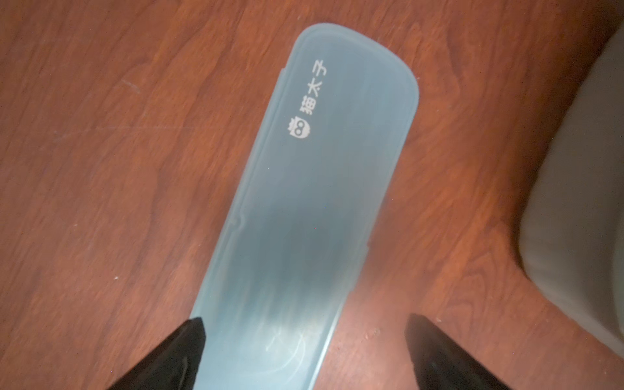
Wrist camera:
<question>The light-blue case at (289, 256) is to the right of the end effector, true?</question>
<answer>nope</answer>
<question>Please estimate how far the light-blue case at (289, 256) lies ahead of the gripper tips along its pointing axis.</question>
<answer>35 millimeters</answer>
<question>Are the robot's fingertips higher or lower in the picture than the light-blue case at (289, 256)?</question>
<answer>lower</answer>
